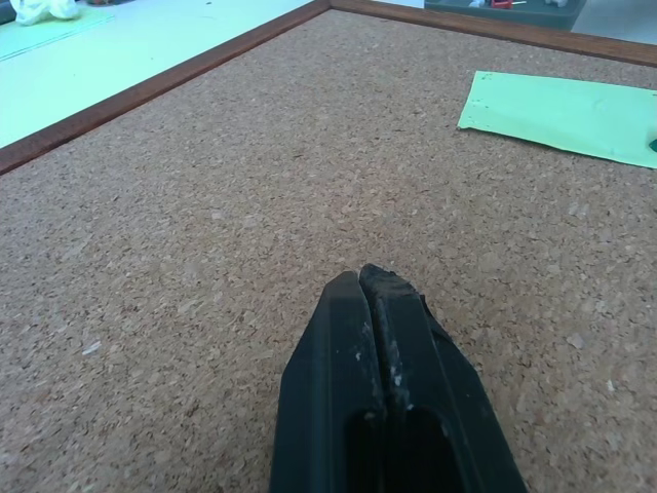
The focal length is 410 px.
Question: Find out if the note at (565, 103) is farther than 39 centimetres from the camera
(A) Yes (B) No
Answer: (B) No

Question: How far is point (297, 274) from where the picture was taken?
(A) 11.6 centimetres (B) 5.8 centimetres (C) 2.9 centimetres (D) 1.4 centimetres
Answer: (A) 11.6 centimetres

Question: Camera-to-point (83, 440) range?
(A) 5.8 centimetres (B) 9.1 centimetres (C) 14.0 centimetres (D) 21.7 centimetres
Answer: (B) 9.1 centimetres

